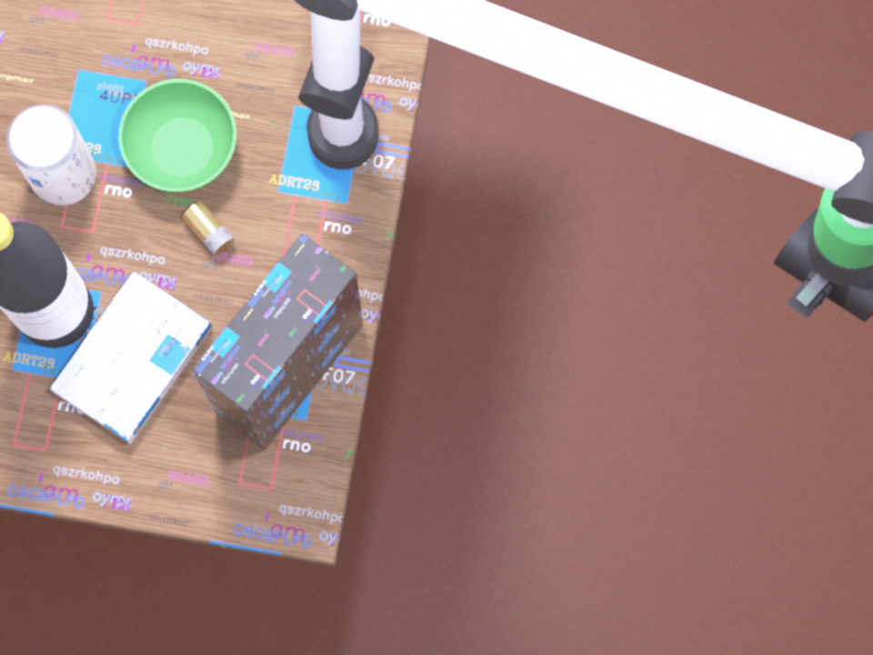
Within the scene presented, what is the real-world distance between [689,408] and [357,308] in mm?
874

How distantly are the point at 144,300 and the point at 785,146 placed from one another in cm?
67.4

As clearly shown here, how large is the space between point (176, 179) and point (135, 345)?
17.4cm

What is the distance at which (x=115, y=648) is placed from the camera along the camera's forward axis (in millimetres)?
2579

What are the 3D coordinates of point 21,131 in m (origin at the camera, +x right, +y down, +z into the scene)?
(-0.388, -0.183, 1.886)

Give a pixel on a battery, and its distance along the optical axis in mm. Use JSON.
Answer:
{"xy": [208, 228], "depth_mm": 1966}

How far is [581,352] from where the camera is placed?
2.667 metres

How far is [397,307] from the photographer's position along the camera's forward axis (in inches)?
105.45

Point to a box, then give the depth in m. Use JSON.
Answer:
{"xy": [282, 341], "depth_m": 1.754}

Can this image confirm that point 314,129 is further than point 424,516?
No

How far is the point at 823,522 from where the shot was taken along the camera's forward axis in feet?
8.597

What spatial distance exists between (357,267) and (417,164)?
0.756 metres

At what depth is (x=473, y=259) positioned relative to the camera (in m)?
2.694

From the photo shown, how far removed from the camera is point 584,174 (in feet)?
8.926

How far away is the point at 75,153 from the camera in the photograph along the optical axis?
189.5cm

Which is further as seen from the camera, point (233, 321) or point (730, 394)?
point (730, 394)

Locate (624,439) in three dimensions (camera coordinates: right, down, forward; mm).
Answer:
(246, 147, 2642)

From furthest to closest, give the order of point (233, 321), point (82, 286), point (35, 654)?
1. point (35, 654)
2. point (82, 286)
3. point (233, 321)

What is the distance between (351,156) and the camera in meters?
1.974
